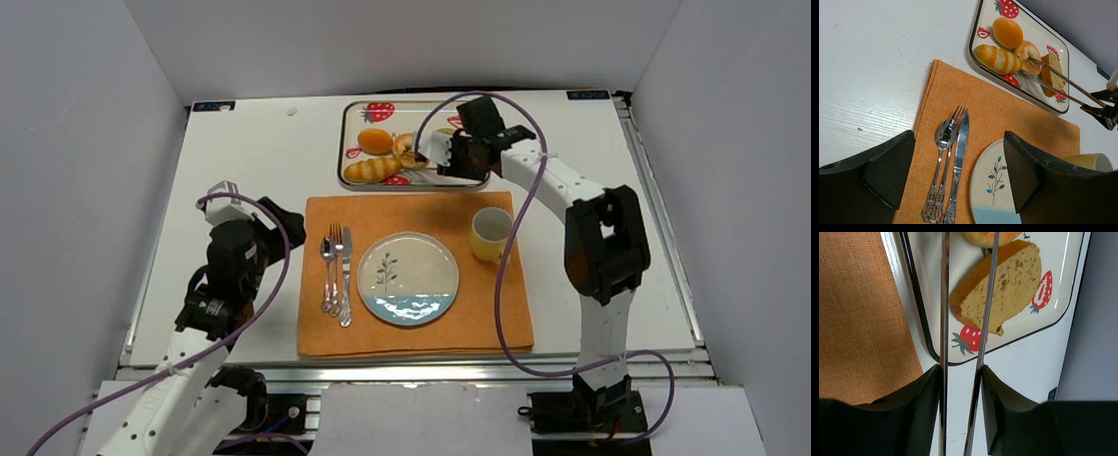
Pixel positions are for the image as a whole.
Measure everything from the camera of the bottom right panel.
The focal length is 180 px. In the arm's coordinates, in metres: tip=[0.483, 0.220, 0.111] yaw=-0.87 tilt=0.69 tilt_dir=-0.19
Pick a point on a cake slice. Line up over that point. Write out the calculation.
Cake slice: pixel (1015, 278)
Spot straight below the gripper: (926, 335)
Gap right in the picture ~ 0.107 m
Gap up in the picture ~ 0.056 m
Picture right, in the arm's axes = (cos(yaw), sin(yaw)) = (cos(-0.87), sin(-0.87)) = (0.645, -0.764)
Picture up, in the arm's axes = (-sin(yaw), cos(yaw)) = (0.764, 0.645)
Move = gap right * picture right + gap up * picture up = 0.107 * (0.645, -0.764) + 0.056 * (0.764, 0.645) = (0.112, -0.046) m
Target = tip + move = (0.483, 0.220) + (0.112, -0.046) = (0.595, 0.174) m
Distance to move = sqrt(0.112**2 + (-0.046)**2) = 0.121 m
Lined up already (within 0.02 m)? 0.121 >= 0.02, so no
